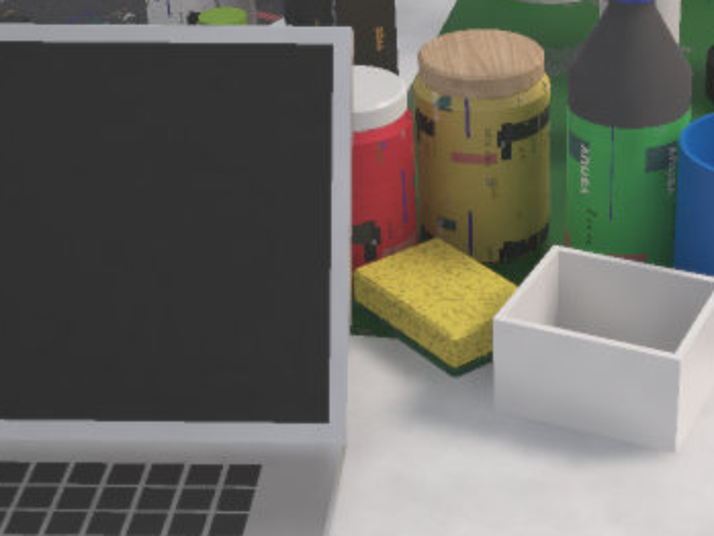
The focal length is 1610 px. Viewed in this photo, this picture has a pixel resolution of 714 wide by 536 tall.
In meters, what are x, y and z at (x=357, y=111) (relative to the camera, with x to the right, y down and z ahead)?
(0.000, -0.087, 0.903)

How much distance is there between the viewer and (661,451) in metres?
0.81

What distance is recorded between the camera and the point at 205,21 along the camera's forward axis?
40.20 inches

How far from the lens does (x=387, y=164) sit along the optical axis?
92.2 cm

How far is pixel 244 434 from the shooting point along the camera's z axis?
81.7 centimetres

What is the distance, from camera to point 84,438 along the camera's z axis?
82.7 centimetres

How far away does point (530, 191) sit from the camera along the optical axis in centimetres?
95.7

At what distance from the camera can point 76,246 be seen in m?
0.83

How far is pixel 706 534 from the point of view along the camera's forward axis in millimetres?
747

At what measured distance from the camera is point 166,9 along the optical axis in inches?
43.07
